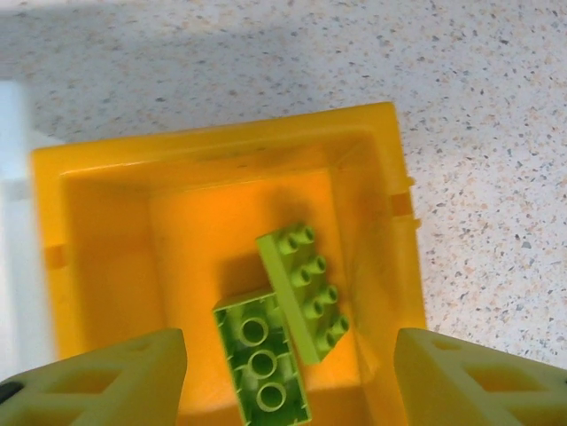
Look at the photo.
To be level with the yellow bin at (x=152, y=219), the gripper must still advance 0.094 meters.
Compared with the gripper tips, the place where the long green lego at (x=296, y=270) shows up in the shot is higher.
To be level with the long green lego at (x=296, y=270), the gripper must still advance 0.064 meters.
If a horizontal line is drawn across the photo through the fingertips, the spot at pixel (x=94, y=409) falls below it.
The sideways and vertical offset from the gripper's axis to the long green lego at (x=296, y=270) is 0.004 meters to the right and 0.021 meters down.
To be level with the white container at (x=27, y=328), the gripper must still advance 0.068 meters.
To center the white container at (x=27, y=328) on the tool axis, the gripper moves 0.138 meters to the left and 0.061 meters down.
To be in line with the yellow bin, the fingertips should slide 0.071 meters to the left.
